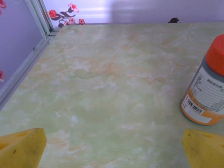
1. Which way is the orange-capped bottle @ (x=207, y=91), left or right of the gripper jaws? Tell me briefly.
Right!
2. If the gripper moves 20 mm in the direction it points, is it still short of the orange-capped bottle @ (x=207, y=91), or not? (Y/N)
Y
